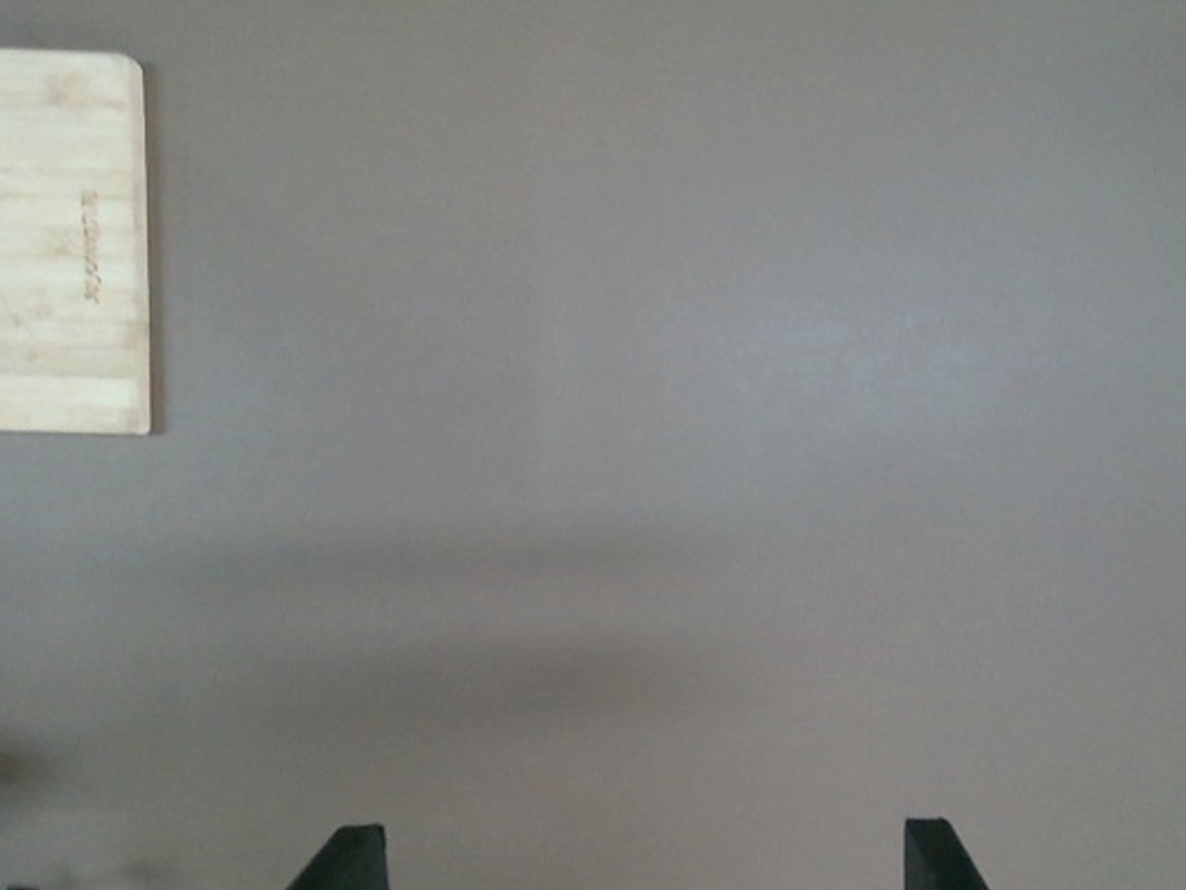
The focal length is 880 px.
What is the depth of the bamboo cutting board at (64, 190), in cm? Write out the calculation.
Physical size ≈ 24.1 cm
Opposite edges: (64, 50), (64, 431)
Size in the image = 431 − 50 = 381 px
Distance = focal length × physical size ÷ size in the image = 880 × 24.1 ÷ 381 = 55.7 cm
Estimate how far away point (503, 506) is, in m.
0.586
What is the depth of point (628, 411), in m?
0.580
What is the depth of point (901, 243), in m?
0.570
